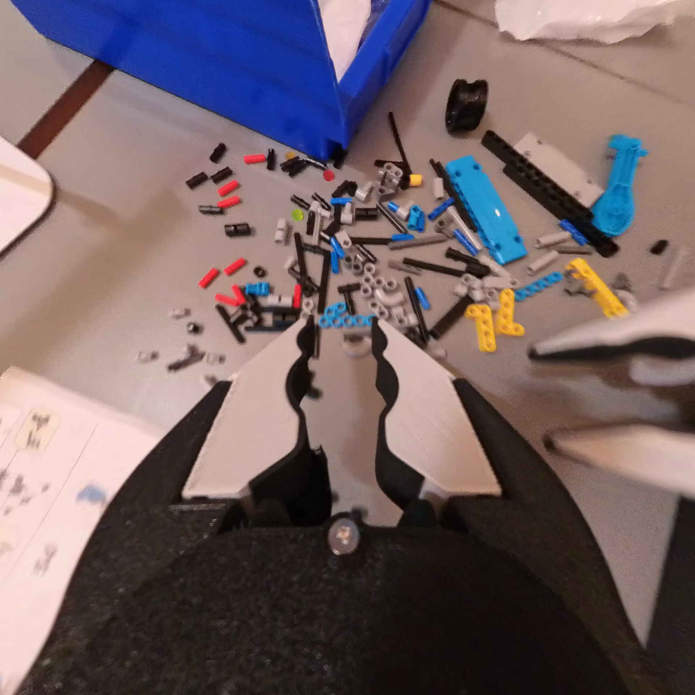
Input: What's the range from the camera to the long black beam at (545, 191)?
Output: 22.1 centimeters.
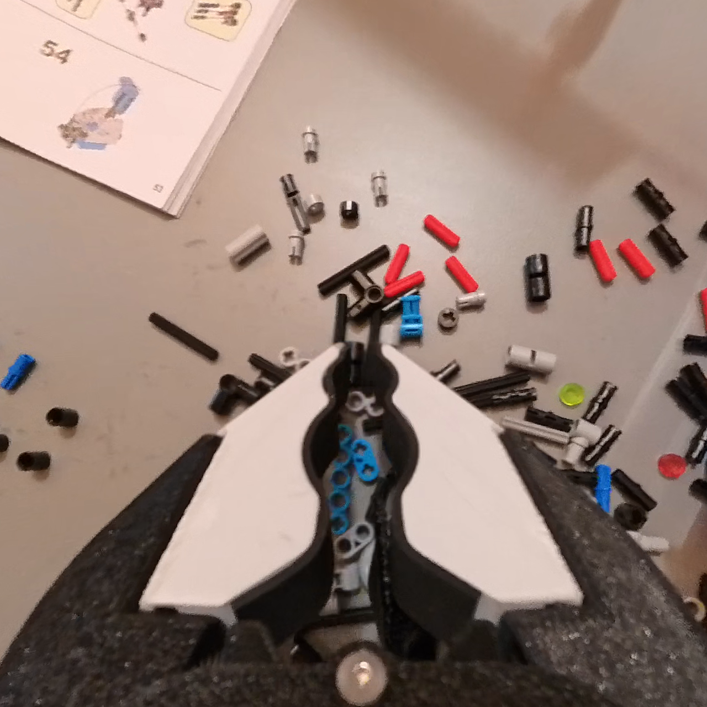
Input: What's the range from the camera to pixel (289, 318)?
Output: 17.7 centimeters.
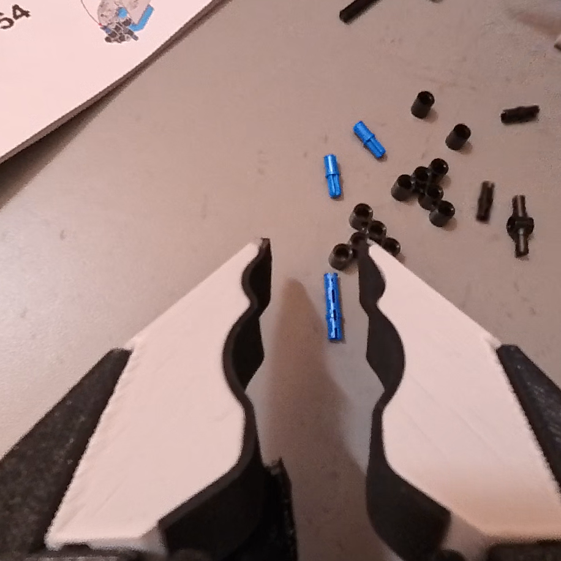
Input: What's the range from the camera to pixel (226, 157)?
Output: 18.8 centimeters.
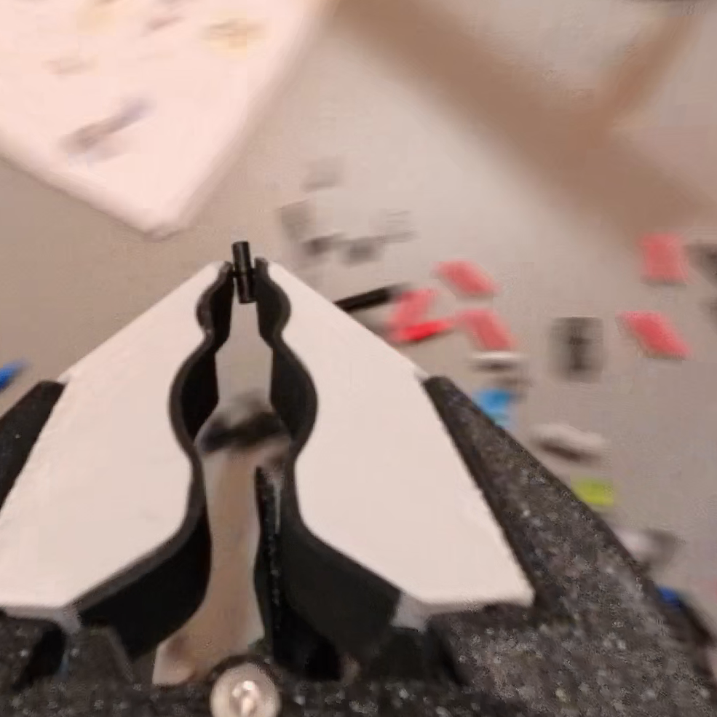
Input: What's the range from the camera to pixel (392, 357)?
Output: 10.3 centimeters.
